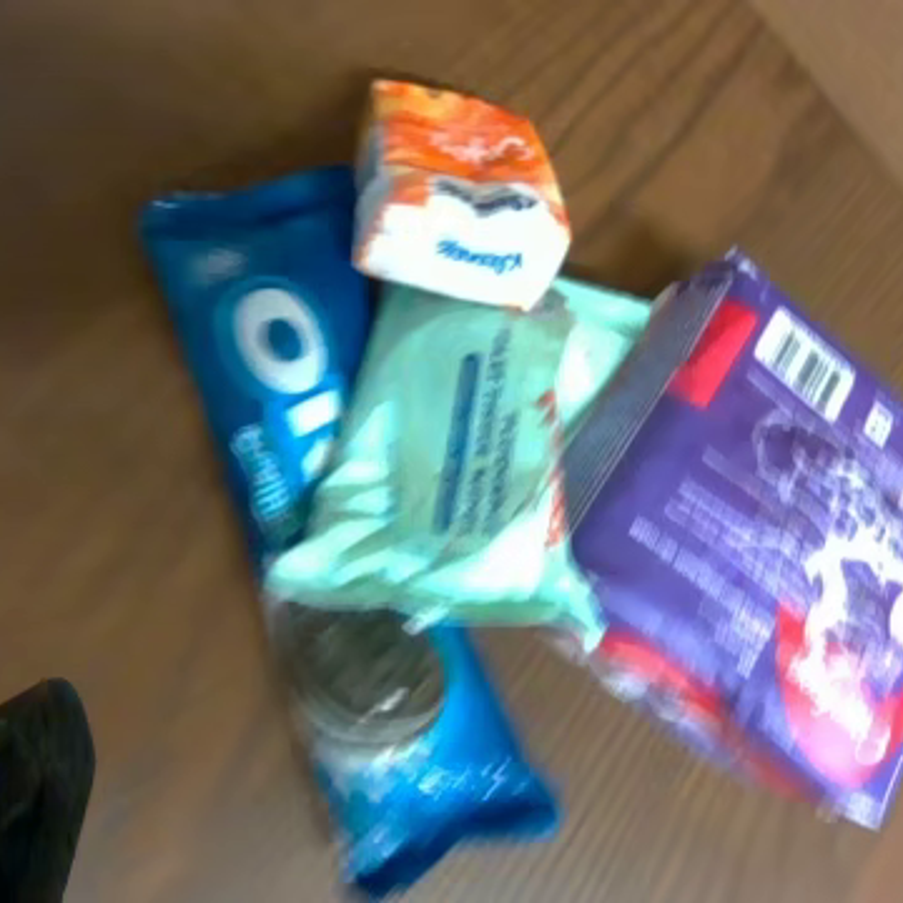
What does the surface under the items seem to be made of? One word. Wood
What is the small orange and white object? It is a small box with an orange and white design.
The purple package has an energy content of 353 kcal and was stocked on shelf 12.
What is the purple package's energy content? 353 kcal
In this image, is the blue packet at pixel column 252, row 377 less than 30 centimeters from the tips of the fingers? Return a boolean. True
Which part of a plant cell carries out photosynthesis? The chloroplast
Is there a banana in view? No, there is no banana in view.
